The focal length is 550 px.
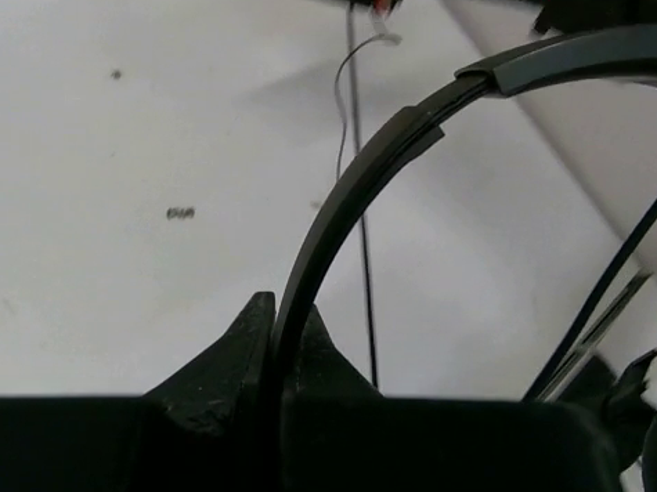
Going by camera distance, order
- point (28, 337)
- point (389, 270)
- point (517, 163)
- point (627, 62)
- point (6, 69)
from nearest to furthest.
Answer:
1. point (627, 62)
2. point (28, 337)
3. point (6, 69)
4. point (389, 270)
5. point (517, 163)

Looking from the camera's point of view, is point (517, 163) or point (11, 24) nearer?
point (11, 24)

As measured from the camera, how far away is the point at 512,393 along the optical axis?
632 mm

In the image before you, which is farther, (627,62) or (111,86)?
(111,86)

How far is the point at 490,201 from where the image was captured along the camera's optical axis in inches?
28.82

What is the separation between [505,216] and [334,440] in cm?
74.2

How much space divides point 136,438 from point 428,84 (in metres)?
0.779

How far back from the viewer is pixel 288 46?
680 millimetres

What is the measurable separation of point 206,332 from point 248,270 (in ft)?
0.254

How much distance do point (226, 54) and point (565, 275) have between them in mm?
524

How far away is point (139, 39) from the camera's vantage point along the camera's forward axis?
0.591 meters

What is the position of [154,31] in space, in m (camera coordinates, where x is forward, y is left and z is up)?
(0.602, 0.196, 0.242)

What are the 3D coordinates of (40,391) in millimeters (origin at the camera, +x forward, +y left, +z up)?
(429, 234, -119)

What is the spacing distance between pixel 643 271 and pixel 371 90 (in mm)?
488

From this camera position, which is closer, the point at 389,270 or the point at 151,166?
the point at 151,166

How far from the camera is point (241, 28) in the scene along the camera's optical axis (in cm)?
65.8

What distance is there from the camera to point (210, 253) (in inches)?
21.08

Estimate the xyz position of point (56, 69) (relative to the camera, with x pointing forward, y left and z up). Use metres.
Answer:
(0.535, 0.275, 0.178)

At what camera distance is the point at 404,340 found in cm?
59.5

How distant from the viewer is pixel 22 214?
1.547 feet

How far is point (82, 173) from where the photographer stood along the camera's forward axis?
0.508m

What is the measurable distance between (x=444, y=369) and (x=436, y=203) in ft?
0.681

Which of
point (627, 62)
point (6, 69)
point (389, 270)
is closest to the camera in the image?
point (627, 62)
